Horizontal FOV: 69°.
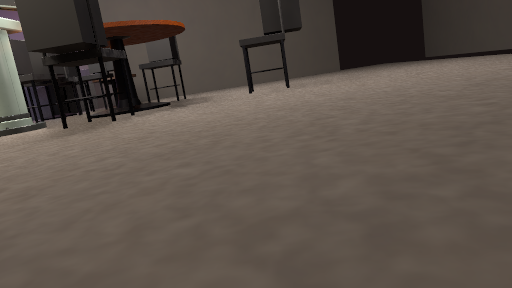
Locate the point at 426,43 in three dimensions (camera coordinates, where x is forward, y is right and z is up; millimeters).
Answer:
(6666, 3023, 1782)

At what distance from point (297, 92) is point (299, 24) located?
40.08 inches

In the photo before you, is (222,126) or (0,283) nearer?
(0,283)

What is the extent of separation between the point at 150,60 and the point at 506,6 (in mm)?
4175

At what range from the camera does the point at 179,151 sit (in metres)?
0.94

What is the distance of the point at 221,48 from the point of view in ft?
21.48

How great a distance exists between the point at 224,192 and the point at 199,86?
631.9 cm

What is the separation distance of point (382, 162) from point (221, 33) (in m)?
6.29

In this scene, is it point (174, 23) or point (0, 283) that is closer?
point (0, 283)

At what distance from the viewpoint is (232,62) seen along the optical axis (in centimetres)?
658.2

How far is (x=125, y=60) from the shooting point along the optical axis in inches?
137.82

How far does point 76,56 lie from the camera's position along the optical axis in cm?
240.1

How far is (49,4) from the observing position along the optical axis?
7.190 feet

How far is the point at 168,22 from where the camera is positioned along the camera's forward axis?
3.19m

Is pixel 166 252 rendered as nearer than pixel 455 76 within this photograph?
Yes

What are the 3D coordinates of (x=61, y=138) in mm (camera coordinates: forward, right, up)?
(1827, -945, 27)

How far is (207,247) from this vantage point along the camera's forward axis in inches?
14.47

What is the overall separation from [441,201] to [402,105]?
804 mm

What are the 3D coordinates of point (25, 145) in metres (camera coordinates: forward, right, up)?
(1.755, -1.076, -0.007)

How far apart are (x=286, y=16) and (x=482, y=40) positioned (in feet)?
10.37

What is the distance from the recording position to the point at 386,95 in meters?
1.48

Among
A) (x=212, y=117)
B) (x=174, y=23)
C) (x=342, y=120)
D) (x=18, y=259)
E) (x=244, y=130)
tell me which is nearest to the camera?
(x=18, y=259)

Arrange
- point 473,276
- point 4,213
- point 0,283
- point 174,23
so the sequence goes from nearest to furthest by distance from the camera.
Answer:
point 473,276, point 0,283, point 4,213, point 174,23
